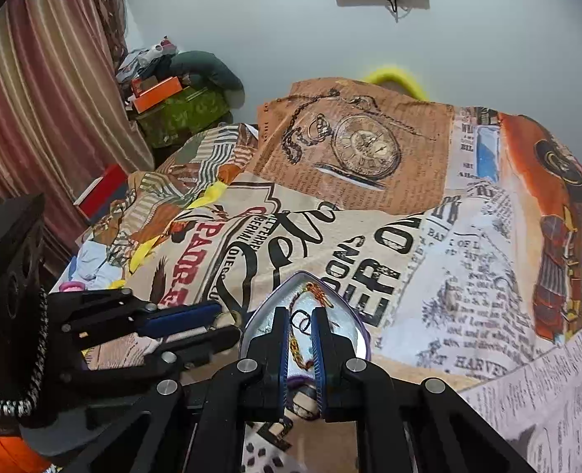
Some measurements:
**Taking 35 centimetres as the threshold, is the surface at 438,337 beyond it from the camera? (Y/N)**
N.

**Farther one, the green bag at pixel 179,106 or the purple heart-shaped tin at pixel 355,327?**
The green bag.

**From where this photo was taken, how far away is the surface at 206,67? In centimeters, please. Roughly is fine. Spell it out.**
One hundred seventeen centimetres.

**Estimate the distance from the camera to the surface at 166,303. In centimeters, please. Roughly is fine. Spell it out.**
Twenty-five centimetres.

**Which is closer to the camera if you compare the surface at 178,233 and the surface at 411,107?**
The surface at 178,233.

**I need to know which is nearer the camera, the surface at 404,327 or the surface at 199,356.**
The surface at 199,356.

